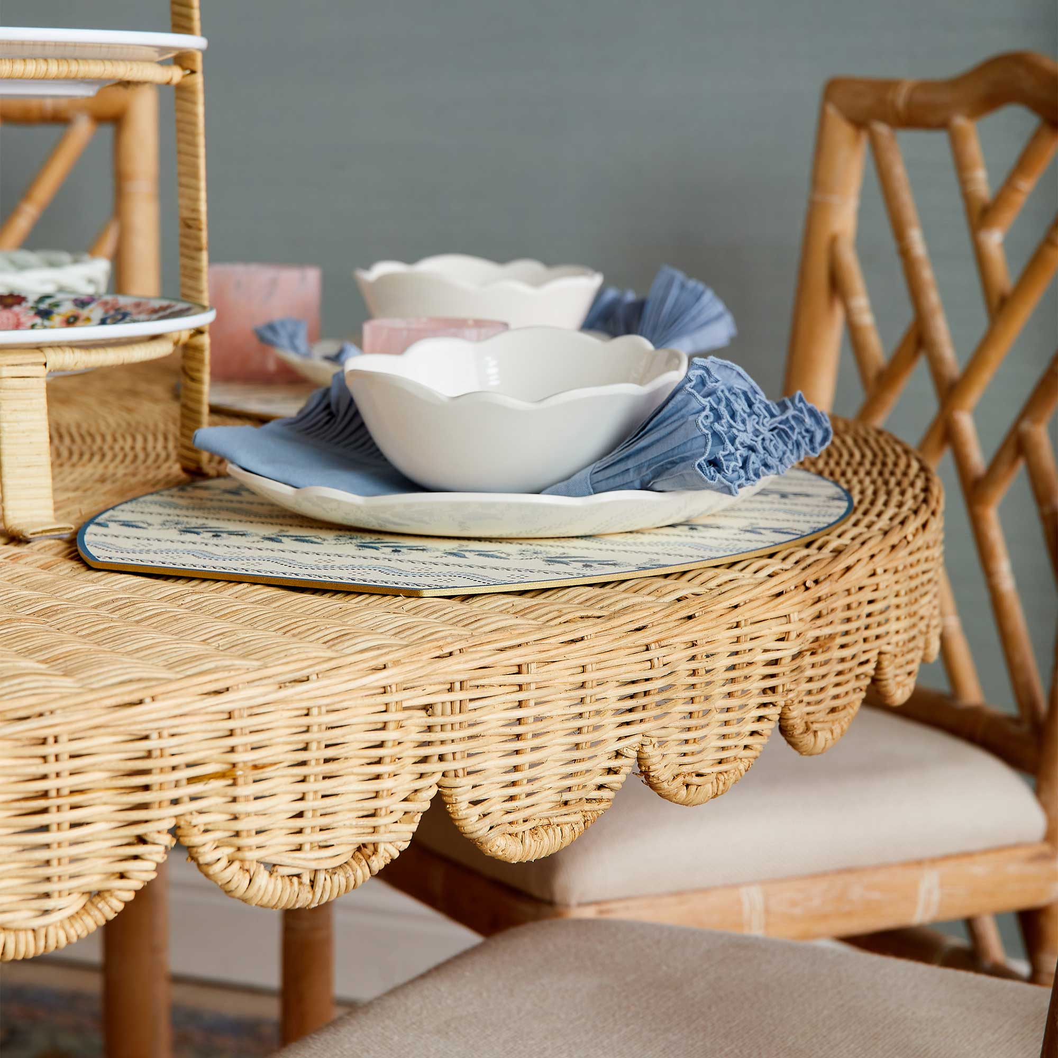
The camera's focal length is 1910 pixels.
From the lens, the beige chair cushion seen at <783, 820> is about 123.0 centimetres away.
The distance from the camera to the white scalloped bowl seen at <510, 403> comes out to 89.6 centimetres.
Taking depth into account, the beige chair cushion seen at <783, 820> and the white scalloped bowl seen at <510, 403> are 45.0 centimetres apart.
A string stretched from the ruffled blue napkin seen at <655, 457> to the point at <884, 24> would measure 100.8 centimetres.
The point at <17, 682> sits 74.2 centimetres from the camera.
